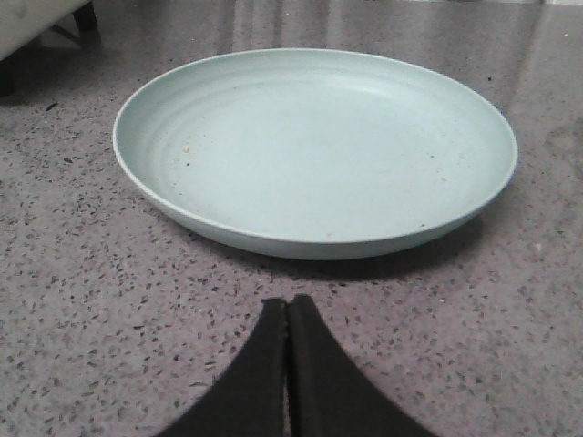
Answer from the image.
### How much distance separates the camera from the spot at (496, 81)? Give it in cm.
36.1 centimetres

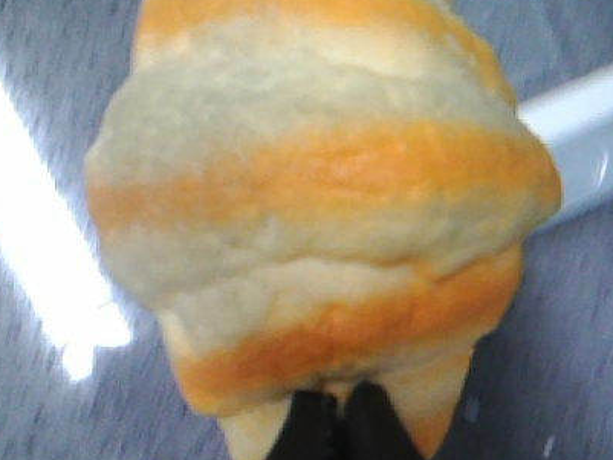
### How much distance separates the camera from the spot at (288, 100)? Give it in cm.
11.8 centimetres

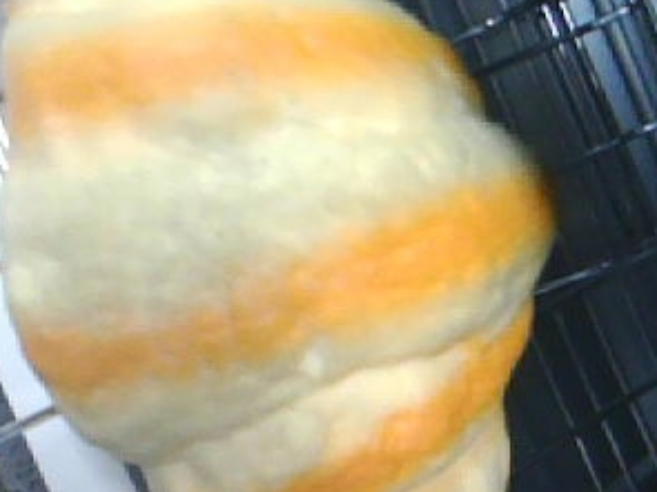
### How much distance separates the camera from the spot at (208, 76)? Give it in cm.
14.2 centimetres

